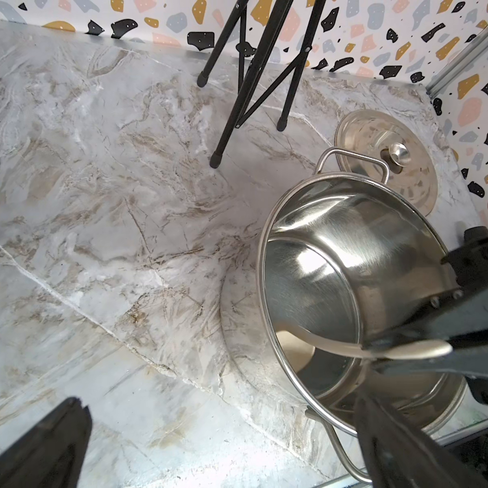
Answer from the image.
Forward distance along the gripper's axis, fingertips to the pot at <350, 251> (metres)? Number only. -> 0.335
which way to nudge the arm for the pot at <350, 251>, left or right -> right
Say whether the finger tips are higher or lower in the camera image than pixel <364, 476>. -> higher
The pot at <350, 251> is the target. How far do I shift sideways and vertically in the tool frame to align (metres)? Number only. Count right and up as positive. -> 0.208, -0.108
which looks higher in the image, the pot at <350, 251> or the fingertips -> the pot at <350, 251>
